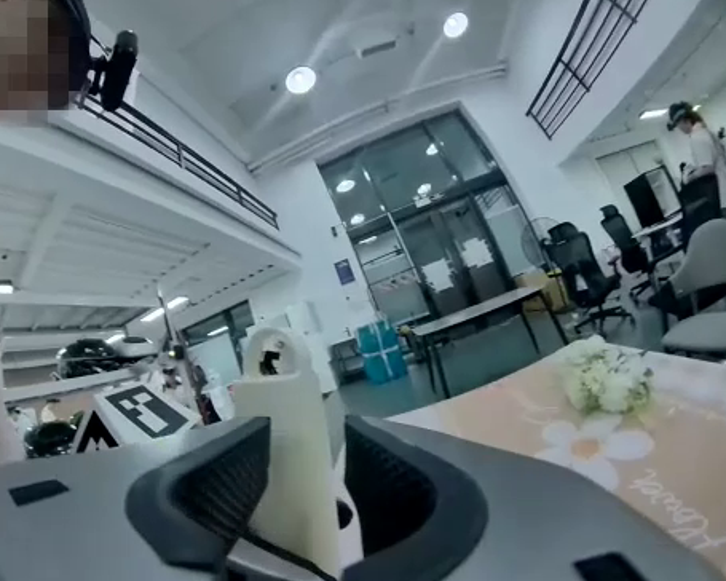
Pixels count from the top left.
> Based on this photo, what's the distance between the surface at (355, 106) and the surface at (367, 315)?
4194 mm
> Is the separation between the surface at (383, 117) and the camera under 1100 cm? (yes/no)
Yes
